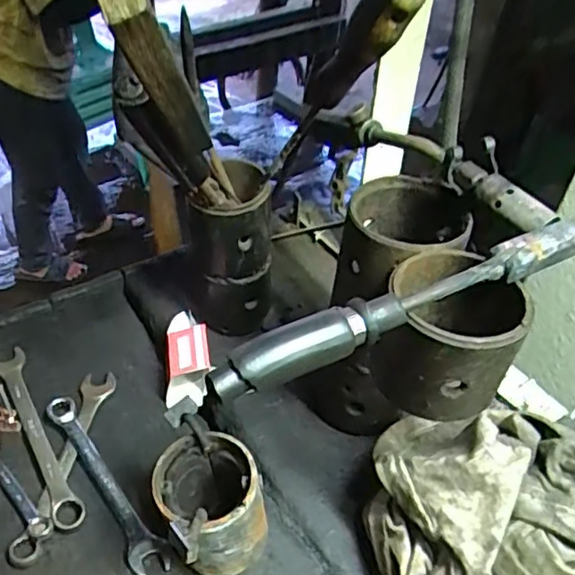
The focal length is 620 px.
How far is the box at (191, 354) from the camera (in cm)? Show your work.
Edges: (183, 311), (181, 400)
Real size ≈ 9.1 cm
Size in pixels = √((183 - 181)² + (400 - 311)²) = 89 px
Depth = focal length × real size / size in pixels = 620 × 9.1 / 89 = 63.4 cm
